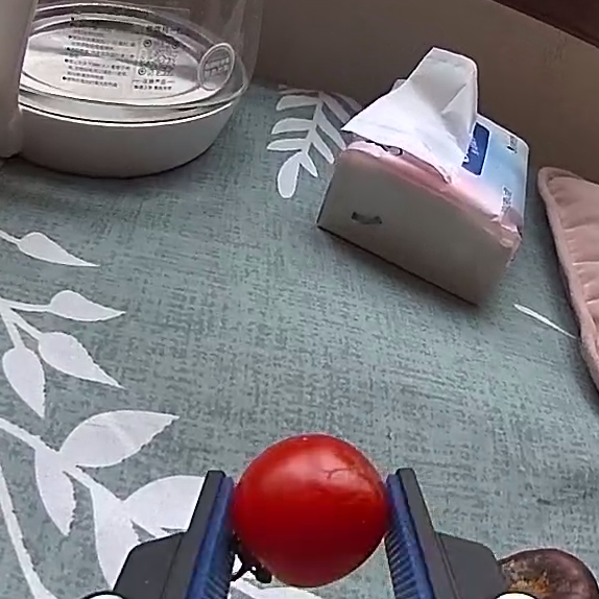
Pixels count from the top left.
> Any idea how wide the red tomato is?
2.8 cm
